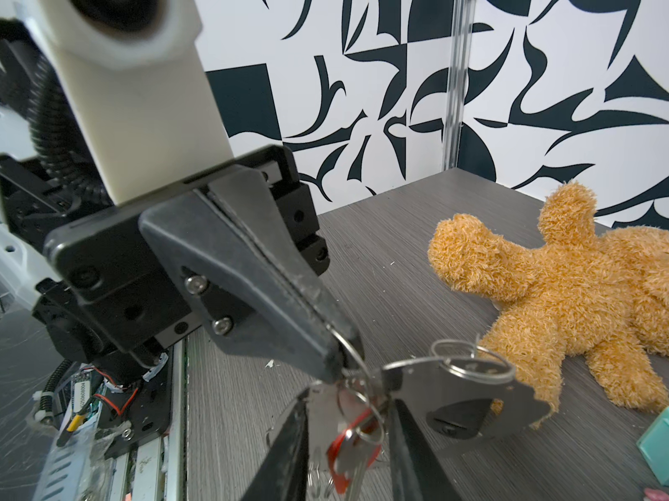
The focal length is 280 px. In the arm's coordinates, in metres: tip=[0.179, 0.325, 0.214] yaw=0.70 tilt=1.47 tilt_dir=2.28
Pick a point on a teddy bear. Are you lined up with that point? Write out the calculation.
Teddy bear: at (617, 296)
Spot straight below the gripper: (347, 413)
Offset right in the picture ≈ 0.266 m
Offset up in the picture ≈ 0.165 m
Picture right, in the arm's axes = (cos(yaw), sin(yaw)) = (cos(0.70), sin(0.70)) = (0.765, 0.644)
Picture up, in the arm's axes = (-sin(yaw), cos(yaw)) = (-0.644, 0.765)
Move = offset right × picture right + offset up × picture up = 0.266 × (0.765, 0.644) + 0.165 × (-0.644, 0.765) = (0.097, 0.298) m
Target = tip + move = (0.179, 0.325) + (0.097, 0.298) = (0.276, 0.623) m
Distance to move = √(0.097² + 0.298²) = 0.313 m
Lined up (within 0.02 m)? 0.313 ≥ 0.02, so no
